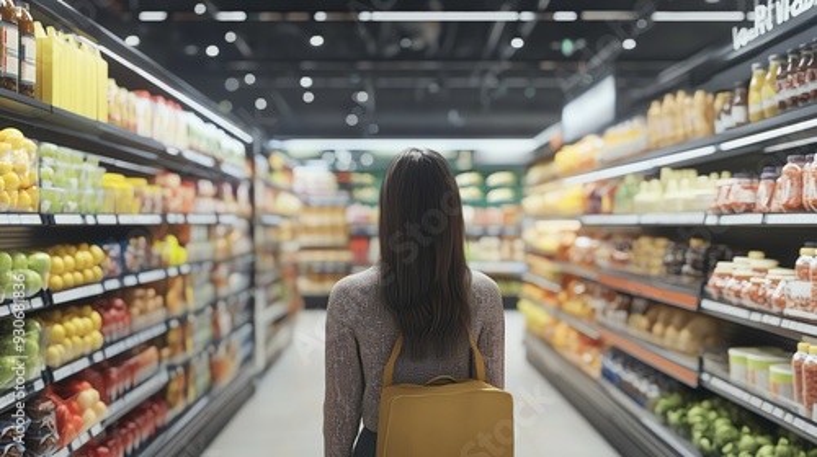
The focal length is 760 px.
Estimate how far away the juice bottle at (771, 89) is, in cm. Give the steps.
Edges: (773, 55), (769, 117)
Actual span ≈ 28.3 cm
Span in the image = √((773 − 769)² + (117 − 55)²) = 62 px
Depth = focal length × actual span / span in the image = 760 × 28.3 / 62 = 346.9 cm
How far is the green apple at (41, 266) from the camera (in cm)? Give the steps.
Edges: (42, 252), (42, 277)
Actual span ≈ 10.0 cm
Span in the image = 277 − 252 = 25 px
Depth = focal length × actual span / span in the image = 760 × 10.0 / 25 = 304.0 cm
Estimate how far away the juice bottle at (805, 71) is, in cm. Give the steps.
Edges: (806, 44), (806, 104)
Actual span ≈ 25.0 cm
Span in the image = 104 − 44 = 60 px
Depth = focal length × actual span / span in the image = 760 × 25.0 / 60 = 316.7 cm
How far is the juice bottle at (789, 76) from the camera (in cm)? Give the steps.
Edges: (788, 52), (787, 110)
Actual span ≈ 25.1 cm
Span in the image = √((788 − 787)² + (110 − 52)²) = 58 px
Depth = focal length × actual span / span in the image = 760 × 25.1 / 58 = 328.9 cm
